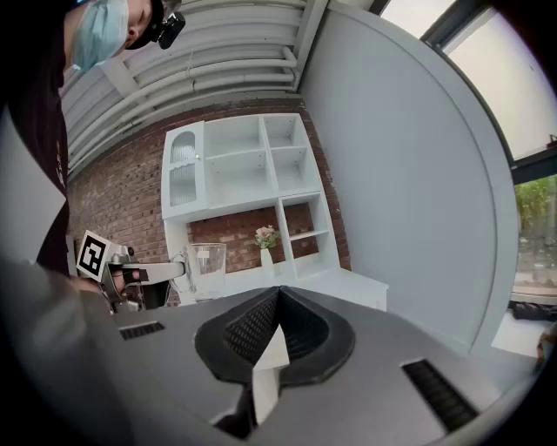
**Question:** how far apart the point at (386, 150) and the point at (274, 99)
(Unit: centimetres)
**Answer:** 135.7 centimeters

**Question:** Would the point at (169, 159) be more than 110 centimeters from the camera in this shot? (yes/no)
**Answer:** No

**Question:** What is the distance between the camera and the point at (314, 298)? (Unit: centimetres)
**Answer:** 8.2 centimeters

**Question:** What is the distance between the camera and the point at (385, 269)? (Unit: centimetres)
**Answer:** 73.5 centimeters

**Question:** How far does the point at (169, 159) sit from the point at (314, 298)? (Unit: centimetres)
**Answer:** 104.7 centimeters

